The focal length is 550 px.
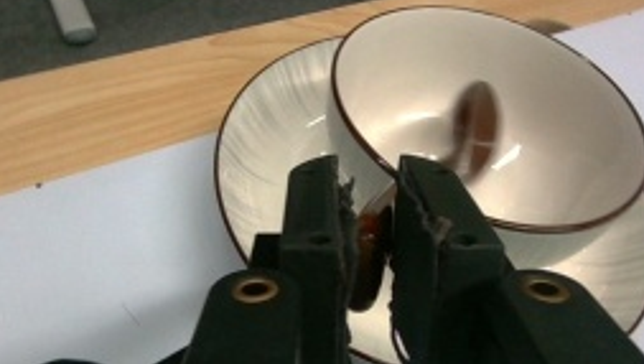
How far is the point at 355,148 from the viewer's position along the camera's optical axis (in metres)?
0.173

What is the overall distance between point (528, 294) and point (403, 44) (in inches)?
6.69

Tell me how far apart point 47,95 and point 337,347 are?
0.271 m

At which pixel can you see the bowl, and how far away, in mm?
(487, 115), 234 mm

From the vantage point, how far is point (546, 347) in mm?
62

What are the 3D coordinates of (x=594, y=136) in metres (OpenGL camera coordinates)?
(0.104, 0.017, -0.211)

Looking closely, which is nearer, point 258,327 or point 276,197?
point 258,327

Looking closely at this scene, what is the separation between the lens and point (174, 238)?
22.6cm

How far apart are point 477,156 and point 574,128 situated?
0.038m

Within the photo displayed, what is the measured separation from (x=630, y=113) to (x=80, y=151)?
24.4 cm

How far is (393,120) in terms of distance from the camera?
23.4 centimetres

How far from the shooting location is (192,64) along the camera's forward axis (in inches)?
12.85

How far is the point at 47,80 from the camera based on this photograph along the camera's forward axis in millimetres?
303

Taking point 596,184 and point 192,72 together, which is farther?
point 192,72

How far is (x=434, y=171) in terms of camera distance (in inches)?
4.14

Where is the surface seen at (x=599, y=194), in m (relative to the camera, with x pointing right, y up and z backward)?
(0.098, -0.005, -0.196)

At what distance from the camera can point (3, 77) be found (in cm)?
116.7

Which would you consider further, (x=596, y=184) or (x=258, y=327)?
(x=596, y=184)
